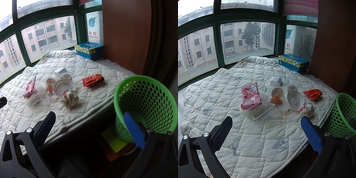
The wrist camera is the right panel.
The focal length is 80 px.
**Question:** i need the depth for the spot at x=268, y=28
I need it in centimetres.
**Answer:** 70.4

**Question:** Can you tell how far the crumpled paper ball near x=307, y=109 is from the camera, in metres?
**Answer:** 0.277

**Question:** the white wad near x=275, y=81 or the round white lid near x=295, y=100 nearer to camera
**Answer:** round white lid

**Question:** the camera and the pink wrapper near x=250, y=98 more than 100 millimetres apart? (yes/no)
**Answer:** yes

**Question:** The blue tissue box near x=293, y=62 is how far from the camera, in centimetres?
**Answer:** 57.7

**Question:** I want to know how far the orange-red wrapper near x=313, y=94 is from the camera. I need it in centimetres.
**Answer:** 37.0

